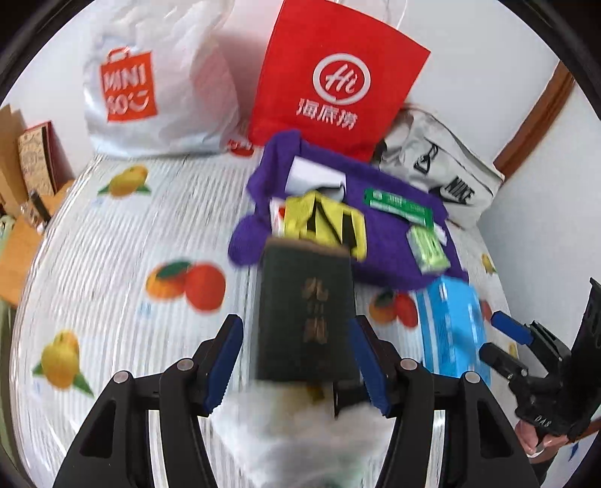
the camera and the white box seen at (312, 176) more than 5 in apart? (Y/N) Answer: Y.
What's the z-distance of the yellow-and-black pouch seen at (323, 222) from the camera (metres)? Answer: 0.260 m.
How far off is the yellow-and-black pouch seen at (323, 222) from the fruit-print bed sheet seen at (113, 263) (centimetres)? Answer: 24.1 cm.
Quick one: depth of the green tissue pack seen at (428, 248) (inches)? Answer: 12.2 in.
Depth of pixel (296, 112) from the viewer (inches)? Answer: 11.8 in.
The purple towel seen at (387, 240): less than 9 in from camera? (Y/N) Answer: N.
